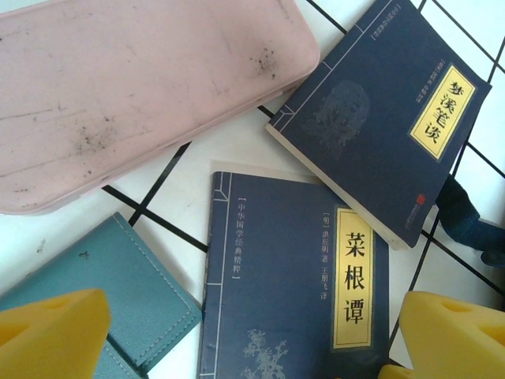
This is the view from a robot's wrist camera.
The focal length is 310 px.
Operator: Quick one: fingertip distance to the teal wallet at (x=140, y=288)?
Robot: 8.6cm
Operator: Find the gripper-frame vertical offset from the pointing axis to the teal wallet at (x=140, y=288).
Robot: 4.1cm down
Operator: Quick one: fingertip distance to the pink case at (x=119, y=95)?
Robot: 12.2cm
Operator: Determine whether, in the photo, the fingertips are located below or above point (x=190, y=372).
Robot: above
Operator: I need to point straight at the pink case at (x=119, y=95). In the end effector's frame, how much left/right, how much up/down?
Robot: 6.7cm left, 4.6cm up
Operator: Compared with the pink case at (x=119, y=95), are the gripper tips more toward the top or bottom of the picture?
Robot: bottom
